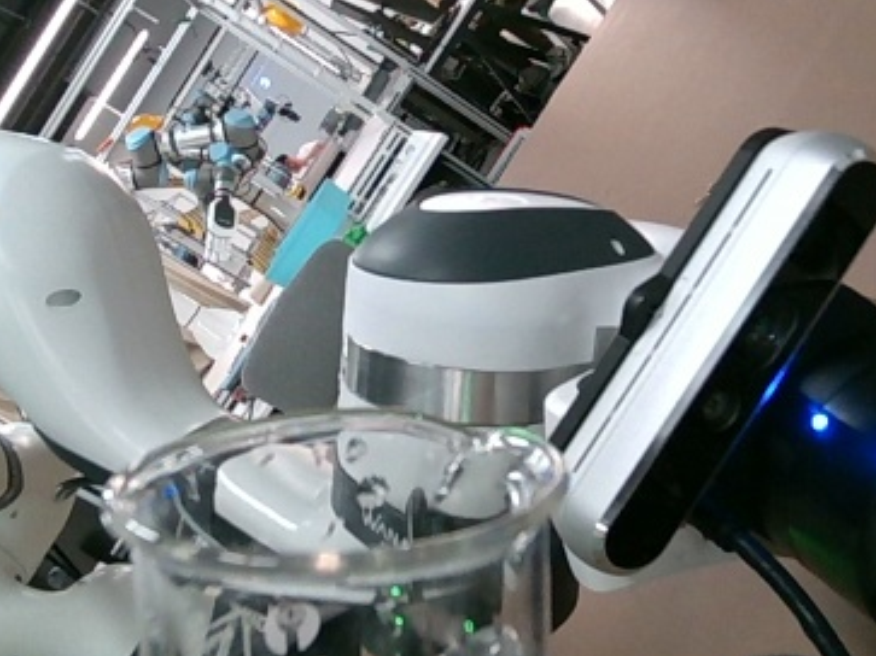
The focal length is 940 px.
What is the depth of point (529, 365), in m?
0.257
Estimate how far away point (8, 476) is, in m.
0.712
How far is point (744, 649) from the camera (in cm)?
44.0
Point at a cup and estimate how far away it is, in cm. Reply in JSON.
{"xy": [341, 567], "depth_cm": 9.5}
